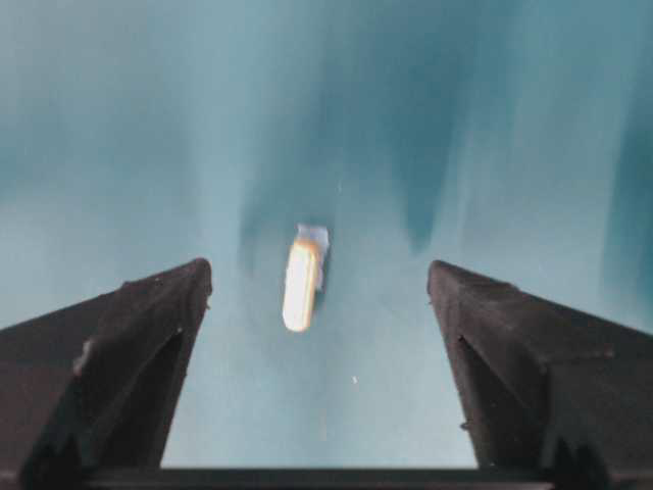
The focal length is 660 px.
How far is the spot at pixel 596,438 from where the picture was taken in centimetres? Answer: 7.8
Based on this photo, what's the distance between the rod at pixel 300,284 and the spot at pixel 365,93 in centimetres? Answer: 5.6
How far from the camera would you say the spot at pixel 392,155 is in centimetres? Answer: 18.3
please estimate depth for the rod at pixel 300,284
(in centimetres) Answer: 19.1
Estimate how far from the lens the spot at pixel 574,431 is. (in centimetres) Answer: 8.4
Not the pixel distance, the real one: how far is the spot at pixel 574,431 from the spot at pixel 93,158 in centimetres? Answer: 14.9
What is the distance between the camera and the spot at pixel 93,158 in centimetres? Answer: 18.6
